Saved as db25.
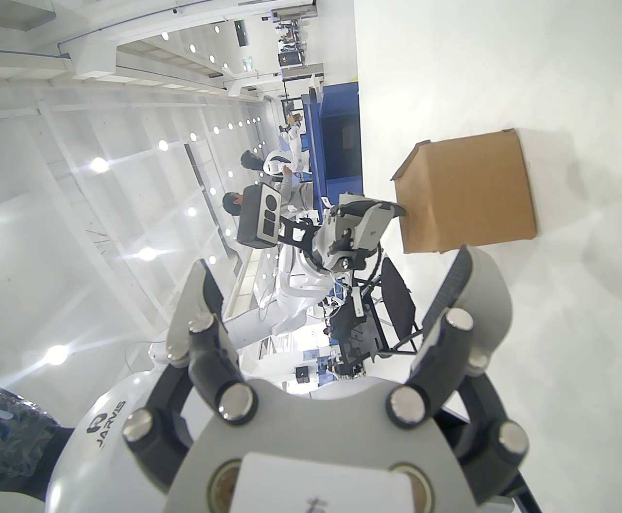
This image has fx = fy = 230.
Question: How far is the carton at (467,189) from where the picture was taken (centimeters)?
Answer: 17.8 cm

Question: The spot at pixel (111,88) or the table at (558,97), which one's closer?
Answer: the table at (558,97)

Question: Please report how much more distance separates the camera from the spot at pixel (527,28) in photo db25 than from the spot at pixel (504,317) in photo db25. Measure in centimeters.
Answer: 7.5 cm

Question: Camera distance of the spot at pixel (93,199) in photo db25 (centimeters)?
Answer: 328.4 cm

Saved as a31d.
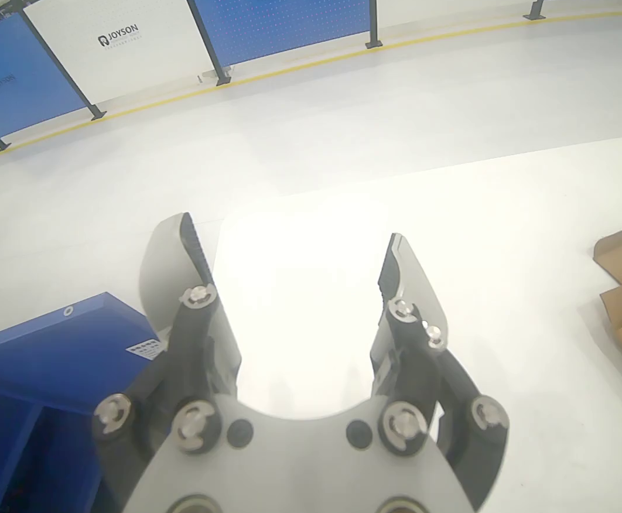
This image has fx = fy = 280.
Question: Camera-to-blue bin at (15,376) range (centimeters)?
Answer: 35.9 cm

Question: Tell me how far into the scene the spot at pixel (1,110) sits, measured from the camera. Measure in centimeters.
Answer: 260.2 cm

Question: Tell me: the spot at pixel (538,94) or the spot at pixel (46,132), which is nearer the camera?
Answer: the spot at pixel (538,94)

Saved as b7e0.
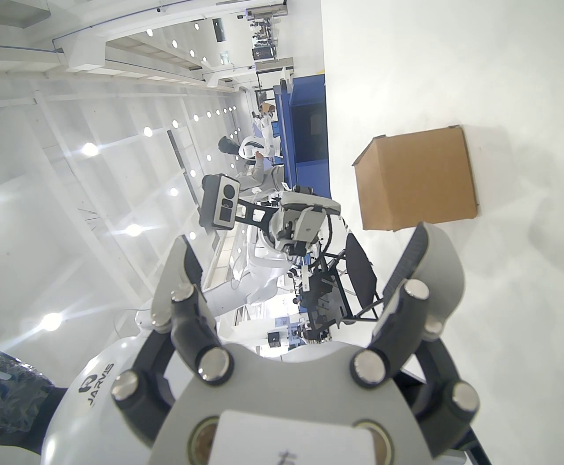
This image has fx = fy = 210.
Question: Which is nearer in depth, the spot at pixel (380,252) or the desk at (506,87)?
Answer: the desk at (506,87)

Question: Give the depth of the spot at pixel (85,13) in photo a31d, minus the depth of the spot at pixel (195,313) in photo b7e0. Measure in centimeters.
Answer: 200.4 cm

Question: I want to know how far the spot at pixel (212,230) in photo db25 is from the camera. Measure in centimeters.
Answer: 596.7 cm

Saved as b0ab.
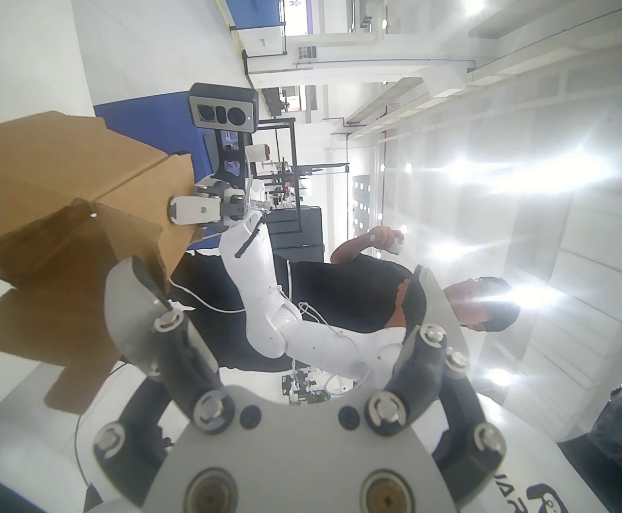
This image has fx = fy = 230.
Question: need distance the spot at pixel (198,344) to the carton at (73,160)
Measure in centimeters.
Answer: 11.2 cm

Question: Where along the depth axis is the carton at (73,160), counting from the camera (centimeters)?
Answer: 10.7 cm

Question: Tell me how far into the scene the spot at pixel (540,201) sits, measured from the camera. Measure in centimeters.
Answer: 382.0 cm

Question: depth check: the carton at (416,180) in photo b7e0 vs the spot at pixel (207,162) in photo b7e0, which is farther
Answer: the spot at pixel (207,162) in photo b7e0

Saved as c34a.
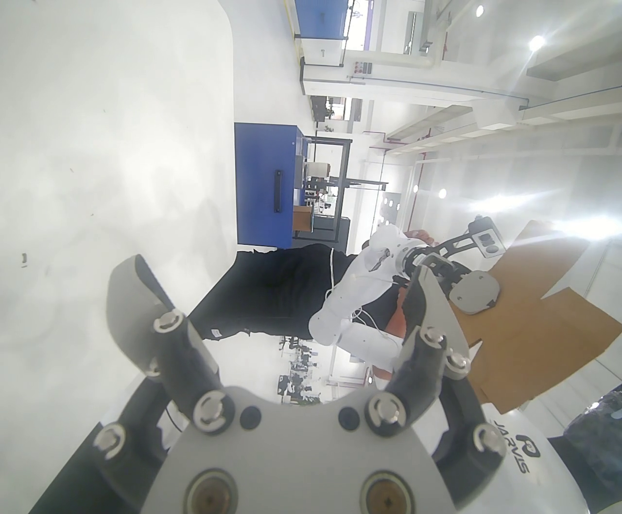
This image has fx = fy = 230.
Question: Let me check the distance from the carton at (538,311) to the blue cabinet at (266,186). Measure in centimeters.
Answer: 70.7 cm

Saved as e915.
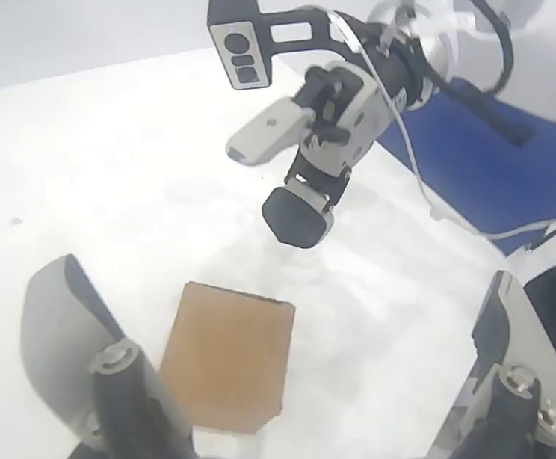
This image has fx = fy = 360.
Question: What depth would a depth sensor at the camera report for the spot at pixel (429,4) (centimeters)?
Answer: 23.9 cm

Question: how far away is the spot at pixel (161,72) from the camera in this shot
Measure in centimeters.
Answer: 53.6 cm

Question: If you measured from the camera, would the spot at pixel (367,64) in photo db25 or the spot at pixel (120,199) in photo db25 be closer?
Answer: the spot at pixel (367,64) in photo db25

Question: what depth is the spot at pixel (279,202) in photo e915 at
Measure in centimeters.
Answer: 30.2 cm

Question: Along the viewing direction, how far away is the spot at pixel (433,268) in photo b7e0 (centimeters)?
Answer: 7.9 cm

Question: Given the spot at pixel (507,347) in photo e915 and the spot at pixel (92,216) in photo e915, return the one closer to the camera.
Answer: the spot at pixel (507,347) in photo e915

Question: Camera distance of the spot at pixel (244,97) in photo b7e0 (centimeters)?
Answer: 617.2 cm

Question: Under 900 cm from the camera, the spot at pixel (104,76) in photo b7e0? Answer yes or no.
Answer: yes

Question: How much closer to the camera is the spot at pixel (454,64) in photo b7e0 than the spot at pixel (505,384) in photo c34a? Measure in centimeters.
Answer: 5.7 cm

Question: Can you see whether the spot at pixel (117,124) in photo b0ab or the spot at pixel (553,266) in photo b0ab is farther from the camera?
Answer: the spot at pixel (553,266) in photo b0ab

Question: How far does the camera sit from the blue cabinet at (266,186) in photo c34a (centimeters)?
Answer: 76.2 cm

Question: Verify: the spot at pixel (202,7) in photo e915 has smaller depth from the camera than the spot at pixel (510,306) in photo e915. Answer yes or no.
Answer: no

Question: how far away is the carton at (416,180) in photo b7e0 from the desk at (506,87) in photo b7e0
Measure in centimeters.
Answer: 8.7 cm

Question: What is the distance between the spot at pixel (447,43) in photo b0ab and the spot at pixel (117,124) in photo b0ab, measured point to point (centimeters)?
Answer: 621.9 cm

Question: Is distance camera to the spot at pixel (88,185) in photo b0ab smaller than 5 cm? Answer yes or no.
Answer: no

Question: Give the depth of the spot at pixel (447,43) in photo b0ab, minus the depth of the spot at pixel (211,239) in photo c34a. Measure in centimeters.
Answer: 364.6 cm

